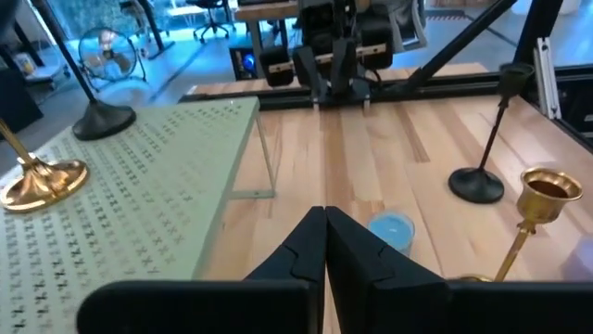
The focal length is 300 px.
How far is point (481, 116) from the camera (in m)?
0.566
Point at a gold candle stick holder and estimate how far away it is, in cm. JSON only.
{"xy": [48, 182], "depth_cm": 25.5}
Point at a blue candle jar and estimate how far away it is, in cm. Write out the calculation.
Location: (390, 225)
Opposite edges: (376, 215), (411, 240)
Apparent size = √((411 − 376)² + (240 − 215)²) = 43 px
Real size ≈ 4.6 cm
Distance = focal length × real size / apparent size = 300 × 4.6 / 43 = 32.1 cm
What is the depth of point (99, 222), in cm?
22.1
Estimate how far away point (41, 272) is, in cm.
18.8
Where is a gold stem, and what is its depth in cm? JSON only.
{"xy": [525, 230], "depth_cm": 21.5}
